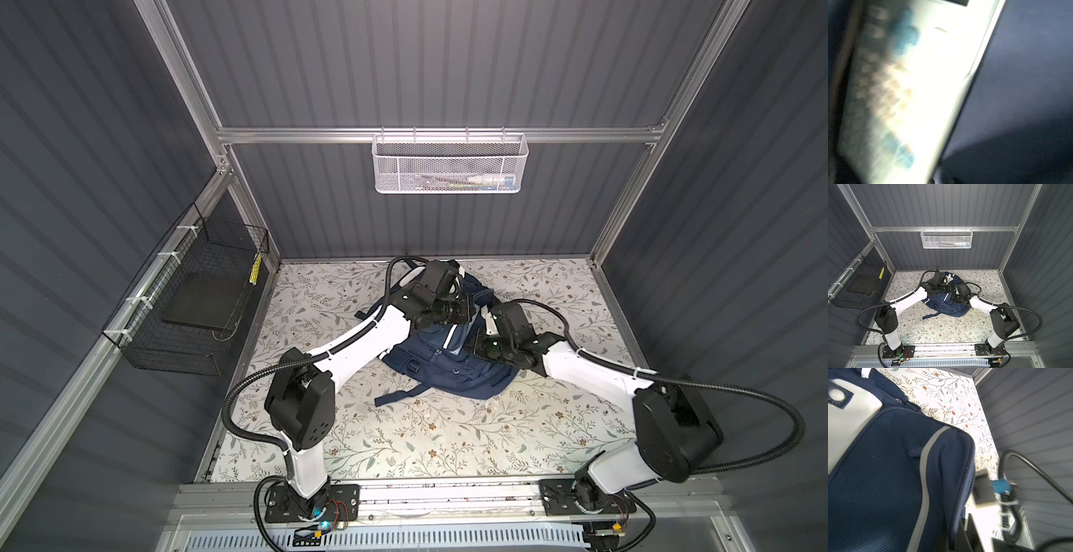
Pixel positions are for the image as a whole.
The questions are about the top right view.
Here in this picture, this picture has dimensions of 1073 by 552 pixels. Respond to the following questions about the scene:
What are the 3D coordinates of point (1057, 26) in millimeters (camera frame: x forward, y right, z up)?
(58, 37, 21)

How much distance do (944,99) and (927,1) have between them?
1.77 inches

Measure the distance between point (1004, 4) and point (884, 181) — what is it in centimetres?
11.5

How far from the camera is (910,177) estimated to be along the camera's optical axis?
0.301ft

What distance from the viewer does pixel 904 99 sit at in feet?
0.29

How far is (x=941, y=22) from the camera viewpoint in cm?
7.5

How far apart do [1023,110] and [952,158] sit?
0.139 ft

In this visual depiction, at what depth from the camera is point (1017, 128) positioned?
0.07m

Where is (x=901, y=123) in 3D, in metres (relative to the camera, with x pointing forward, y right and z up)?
(0.091, -0.029, -0.017)

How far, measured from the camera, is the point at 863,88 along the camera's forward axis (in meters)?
0.10

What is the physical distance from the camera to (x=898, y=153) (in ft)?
0.31

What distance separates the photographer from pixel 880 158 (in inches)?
4.00

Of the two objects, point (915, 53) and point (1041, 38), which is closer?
point (1041, 38)

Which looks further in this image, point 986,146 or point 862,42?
point 862,42

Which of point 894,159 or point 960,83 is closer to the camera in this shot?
point 960,83

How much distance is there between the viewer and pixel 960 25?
0.07 meters

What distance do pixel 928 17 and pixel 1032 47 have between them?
0.05 m
